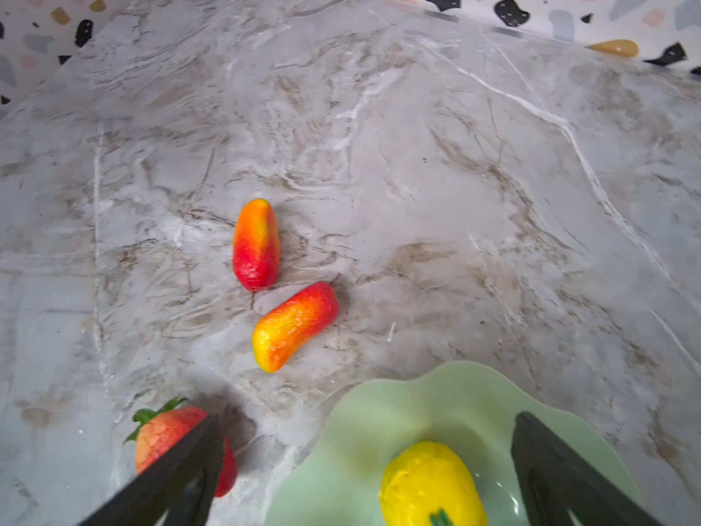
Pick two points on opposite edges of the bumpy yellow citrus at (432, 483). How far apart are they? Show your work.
Physical size ≈ 5.4 cm
Opposite edges: (381, 483), (474, 483)
Apparent size = 474 − 381 = 93 px
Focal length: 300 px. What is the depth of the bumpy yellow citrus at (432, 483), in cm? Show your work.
Distance = focal length × physical size / apparent size = 300 × 5.4 / 93 = 17.4 cm
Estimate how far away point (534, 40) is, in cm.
38.6
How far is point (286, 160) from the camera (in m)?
0.345
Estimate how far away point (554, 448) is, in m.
0.076
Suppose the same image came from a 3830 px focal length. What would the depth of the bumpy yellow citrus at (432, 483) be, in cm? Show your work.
Distance = focal length × physical size / apparent size = 3830 × 5.4 / 93 = 222.4 cm
